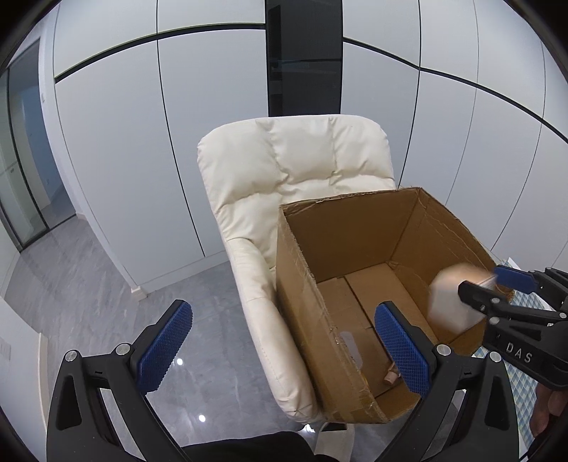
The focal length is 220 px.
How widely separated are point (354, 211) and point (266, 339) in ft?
0.78

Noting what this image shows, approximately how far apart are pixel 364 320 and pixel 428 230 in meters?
0.22

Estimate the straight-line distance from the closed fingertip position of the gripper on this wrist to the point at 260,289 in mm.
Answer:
202

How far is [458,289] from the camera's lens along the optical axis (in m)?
0.14

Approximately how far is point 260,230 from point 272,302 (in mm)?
171

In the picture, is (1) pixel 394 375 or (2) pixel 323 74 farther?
(2) pixel 323 74

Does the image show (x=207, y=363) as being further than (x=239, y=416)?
Yes

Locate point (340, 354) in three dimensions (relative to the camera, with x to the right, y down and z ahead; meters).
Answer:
(0.049, 0.096, 0.161)

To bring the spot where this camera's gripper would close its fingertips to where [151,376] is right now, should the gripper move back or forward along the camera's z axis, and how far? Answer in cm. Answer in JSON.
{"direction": "back", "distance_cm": 7.1}

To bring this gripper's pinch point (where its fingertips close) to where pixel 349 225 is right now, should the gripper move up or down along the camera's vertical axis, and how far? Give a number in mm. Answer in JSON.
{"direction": "up", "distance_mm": 61}

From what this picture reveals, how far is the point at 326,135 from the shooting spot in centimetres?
49.9

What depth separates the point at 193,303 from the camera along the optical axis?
897mm

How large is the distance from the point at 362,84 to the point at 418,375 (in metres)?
1.17

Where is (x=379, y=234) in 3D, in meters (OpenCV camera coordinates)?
(0.193, -0.013, 0.404)

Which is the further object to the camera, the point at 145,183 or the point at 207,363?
the point at 207,363

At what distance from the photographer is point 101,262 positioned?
3.489 feet

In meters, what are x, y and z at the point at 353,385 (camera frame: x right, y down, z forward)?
(0.058, 0.118, 0.143)

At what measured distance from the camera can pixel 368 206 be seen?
343mm

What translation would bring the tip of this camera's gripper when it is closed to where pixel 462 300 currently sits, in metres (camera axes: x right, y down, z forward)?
(0.154, 0.016, 0.002)

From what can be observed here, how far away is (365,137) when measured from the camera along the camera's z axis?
0.51m

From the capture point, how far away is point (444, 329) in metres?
0.33

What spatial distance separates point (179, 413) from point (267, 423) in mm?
323

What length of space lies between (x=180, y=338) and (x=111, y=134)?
0.74 metres

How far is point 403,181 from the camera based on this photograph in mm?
1483

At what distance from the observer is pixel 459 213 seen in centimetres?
112.2

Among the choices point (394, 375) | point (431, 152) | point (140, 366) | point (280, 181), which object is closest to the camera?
point (140, 366)

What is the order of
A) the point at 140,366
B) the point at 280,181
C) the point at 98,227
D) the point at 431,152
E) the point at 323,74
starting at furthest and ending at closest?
the point at 431,152 → the point at 323,74 → the point at 98,227 → the point at 280,181 → the point at 140,366
